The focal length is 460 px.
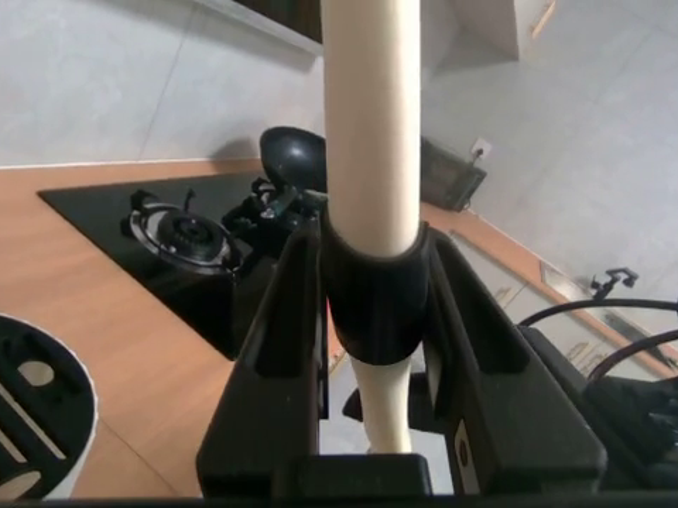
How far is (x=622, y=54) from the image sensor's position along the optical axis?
1.58m

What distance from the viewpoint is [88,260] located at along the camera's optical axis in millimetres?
640

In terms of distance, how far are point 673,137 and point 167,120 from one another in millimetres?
1610

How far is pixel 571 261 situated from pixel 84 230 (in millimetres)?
1637

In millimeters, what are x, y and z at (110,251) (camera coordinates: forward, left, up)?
(683, 343, 3)

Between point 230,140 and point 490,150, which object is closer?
point 230,140

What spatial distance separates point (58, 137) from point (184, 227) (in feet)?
0.86

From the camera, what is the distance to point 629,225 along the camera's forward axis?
1.64m

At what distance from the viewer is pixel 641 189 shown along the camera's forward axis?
1614 millimetres

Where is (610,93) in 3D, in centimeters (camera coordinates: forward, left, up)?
(161.2, -95.0, 56.2)

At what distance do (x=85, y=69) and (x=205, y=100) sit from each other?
293mm

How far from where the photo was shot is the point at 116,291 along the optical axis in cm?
62.1

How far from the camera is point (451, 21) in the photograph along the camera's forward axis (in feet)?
5.47

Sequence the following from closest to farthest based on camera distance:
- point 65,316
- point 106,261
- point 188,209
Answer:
point 65,316 → point 106,261 → point 188,209

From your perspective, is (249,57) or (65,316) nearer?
(65,316)

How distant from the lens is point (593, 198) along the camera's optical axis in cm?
167.8

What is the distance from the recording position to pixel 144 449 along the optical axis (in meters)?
0.46
